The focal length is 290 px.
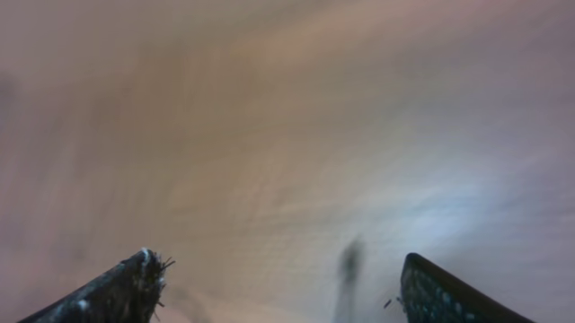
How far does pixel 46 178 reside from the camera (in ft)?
1.79

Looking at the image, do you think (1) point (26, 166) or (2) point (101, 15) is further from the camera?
(1) point (26, 166)

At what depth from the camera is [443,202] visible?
0.817 feet

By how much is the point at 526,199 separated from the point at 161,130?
439 mm

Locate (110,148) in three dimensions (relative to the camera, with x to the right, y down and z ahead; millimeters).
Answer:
(-290, -19, 484)

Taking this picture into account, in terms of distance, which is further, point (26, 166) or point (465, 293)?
point (26, 166)

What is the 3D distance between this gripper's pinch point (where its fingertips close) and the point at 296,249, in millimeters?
207

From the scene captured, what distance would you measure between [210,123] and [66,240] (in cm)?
31.1

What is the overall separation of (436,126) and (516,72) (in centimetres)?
7.9

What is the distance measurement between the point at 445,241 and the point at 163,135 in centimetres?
38.4

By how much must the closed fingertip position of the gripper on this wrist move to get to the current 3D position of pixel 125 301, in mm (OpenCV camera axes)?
(-39, 0, -23)

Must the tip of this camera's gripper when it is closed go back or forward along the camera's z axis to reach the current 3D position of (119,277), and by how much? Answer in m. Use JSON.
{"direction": "back", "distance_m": 0.022}

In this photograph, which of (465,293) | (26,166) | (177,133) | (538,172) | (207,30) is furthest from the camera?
(26,166)

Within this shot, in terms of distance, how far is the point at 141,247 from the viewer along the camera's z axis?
1.268ft

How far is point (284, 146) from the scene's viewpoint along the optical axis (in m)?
0.34

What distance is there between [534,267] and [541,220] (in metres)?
0.04

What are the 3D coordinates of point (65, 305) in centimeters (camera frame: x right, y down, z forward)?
(-4.6, 3.0, 6.0)

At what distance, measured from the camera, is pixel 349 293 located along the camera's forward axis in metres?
0.26

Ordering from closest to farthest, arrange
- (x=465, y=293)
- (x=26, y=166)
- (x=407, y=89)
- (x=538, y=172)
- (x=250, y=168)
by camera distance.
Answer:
1. (x=465, y=293)
2. (x=538, y=172)
3. (x=407, y=89)
4. (x=250, y=168)
5. (x=26, y=166)

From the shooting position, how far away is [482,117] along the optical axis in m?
0.26

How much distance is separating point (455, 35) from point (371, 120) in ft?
0.38

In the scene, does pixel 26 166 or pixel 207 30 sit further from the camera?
pixel 26 166

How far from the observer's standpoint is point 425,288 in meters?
0.08

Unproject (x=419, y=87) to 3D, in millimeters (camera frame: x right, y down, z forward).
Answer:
(133, -72, 288)

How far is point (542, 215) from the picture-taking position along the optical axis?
0.714 ft

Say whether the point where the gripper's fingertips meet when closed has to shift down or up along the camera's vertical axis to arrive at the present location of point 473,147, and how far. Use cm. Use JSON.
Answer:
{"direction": "up", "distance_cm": 4.6}

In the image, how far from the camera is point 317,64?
0.35 meters
